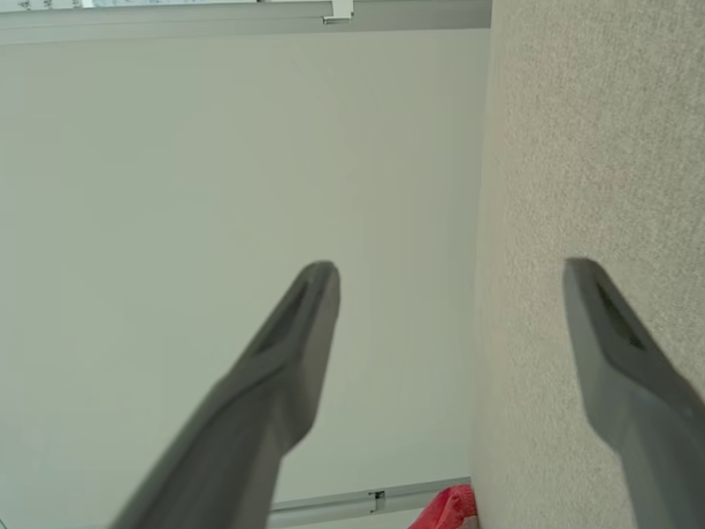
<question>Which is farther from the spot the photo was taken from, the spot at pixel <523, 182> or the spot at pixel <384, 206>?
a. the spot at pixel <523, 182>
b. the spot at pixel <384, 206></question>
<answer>b</answer>
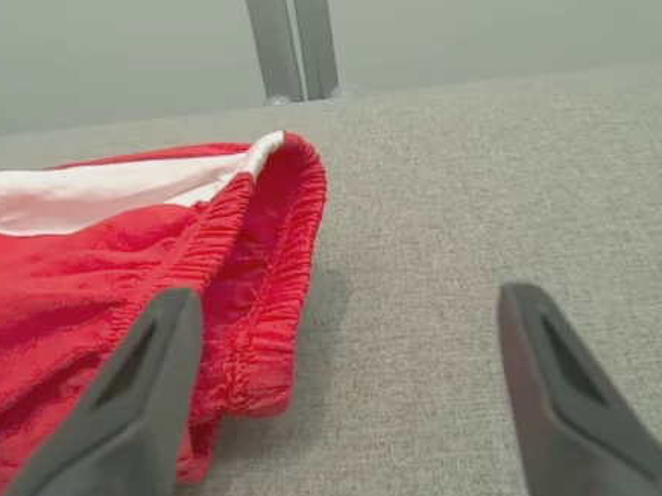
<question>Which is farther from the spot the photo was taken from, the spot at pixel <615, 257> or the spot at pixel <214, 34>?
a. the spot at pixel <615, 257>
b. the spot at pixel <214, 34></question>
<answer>b</answer>
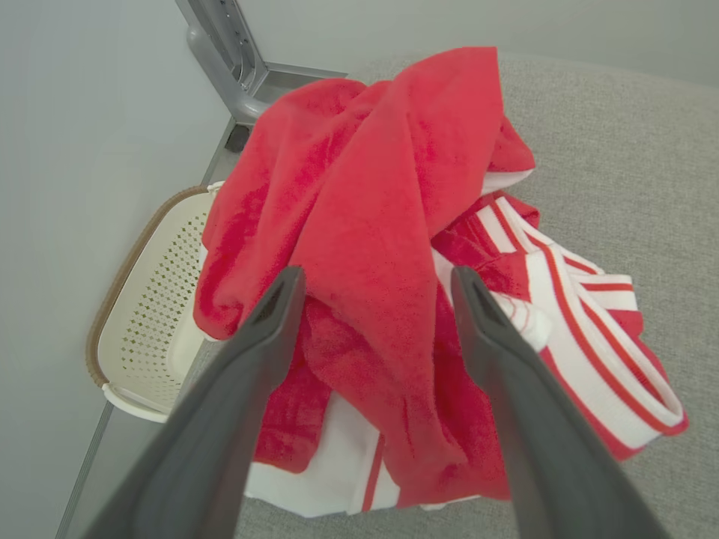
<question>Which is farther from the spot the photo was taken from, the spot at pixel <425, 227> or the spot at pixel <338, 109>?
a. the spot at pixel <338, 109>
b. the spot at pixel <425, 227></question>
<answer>a</answer>
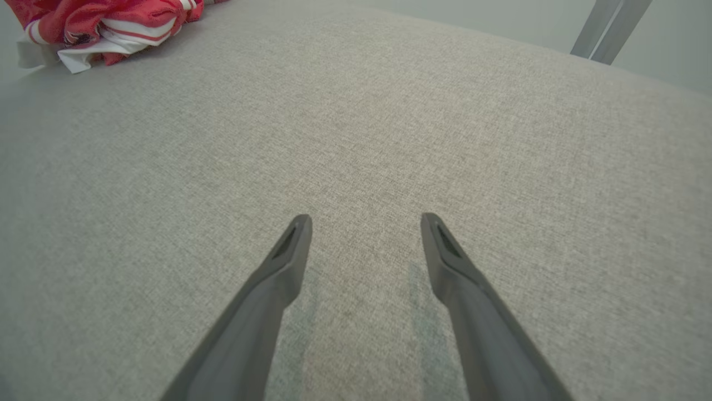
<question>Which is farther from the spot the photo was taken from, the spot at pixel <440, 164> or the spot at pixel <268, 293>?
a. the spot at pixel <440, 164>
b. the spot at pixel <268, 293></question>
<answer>a</answer>
